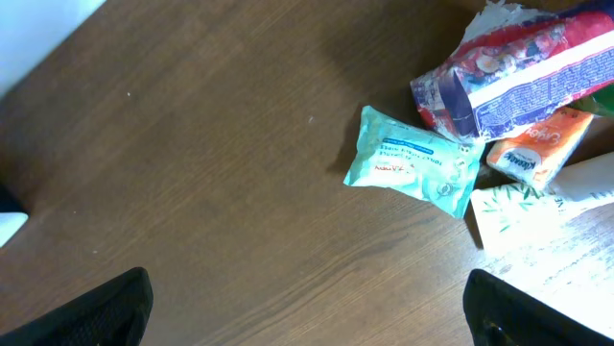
Between the spot at (593,113) and the spot at (364,24), the lens is nearest to the spot at (593,113).
The range from the camera to the spot at (247,18) is 34.8cm.
From the lens, the spot at (14,212) is about 37.5cm away.
The distance between the lens and the spot at (356,279) is 34.9cm.
The range from the camera to the spot at (505,67) is 19.9cm.
The camera is separated from the spot at (180,229) by 37.0cm.
A string stretched from the spot at (364,24) to the spot at (14,212) would measure 46.7cm.
